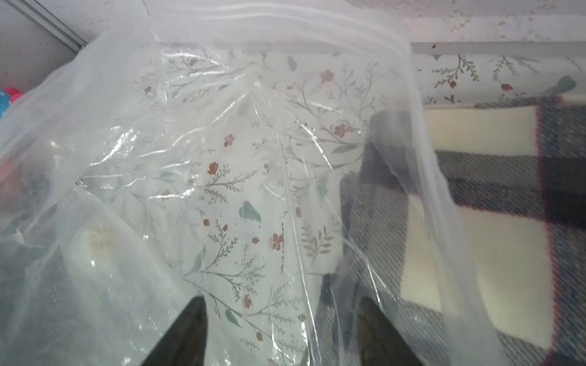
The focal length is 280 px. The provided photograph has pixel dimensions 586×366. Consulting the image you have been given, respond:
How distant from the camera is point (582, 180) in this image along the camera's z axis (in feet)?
0.621

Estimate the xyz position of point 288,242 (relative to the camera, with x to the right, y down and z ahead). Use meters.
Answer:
(-0.006, 0.057, 0.301)

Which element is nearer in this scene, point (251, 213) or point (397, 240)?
point (397, 240)

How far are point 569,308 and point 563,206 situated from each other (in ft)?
0.189

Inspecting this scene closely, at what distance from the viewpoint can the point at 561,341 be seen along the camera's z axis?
7.13 inches

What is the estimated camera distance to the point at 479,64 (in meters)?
0.294

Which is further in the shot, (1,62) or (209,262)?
(1,62)

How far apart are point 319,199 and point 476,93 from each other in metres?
0.189

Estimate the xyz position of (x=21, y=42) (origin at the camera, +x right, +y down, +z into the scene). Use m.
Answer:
(-0.588, -0.284, 0.552)

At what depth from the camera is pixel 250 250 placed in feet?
1.022

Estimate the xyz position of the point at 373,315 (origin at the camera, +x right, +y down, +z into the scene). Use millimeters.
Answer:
(24, 37, 89)

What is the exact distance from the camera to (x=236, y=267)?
310mm

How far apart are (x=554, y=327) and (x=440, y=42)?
273mm

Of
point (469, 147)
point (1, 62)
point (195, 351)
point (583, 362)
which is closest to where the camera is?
point (195, 351)

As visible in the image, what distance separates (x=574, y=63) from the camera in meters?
0.265

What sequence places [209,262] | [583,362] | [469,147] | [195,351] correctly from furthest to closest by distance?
[209,262] > [469,147] > [583,362] > [195,351]

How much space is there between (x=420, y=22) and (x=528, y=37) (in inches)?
4.22

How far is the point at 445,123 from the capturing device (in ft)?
0.796

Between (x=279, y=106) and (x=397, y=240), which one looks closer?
(x=397, y=240)

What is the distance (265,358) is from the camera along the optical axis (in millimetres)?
271

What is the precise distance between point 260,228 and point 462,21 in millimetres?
316

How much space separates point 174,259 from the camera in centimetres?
33.9

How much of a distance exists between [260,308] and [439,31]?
352 mm
